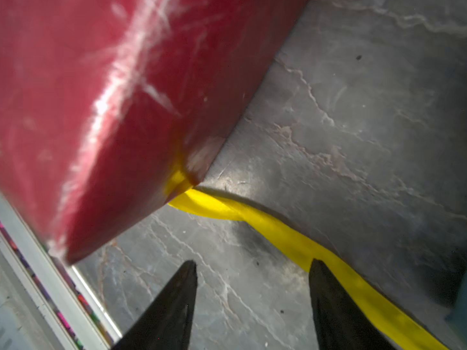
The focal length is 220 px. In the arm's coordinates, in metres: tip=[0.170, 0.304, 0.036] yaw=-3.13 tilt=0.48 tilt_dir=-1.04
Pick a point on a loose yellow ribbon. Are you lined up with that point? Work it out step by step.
Loose yellow ribbon: pixel (291, 245)
Going straight down, the gripper lands at: (263, 247)
Error right in the picture ≈ 0.015 m
Error up in the picture ≈ 0.004 m
Picture right, in the arm's axes = (cos(yaw), sin(yaw)) = (cos(-3.13), sin(-3.13)) = (-1.000, -0.012)
Picture up, in the arm's axes = (-sin(yaw), cos(yaw)) = (0.012, -1.000)
Move = error right × picture right + error up × picture up = 0.015 × (-1.000, -0.012) + 0.004 × (0.012, -1.000) = (-0.015, -0.004) m
New position = tip + move = (0.170, 0.304) + (-0.015, -0.004) = (0.155, 0.300) m
Length of the move = √((-0.015)² + (-0.004)²) = 0.016 m
Lined up (within 0.02 m)? 0.016 < 0.02, so yes
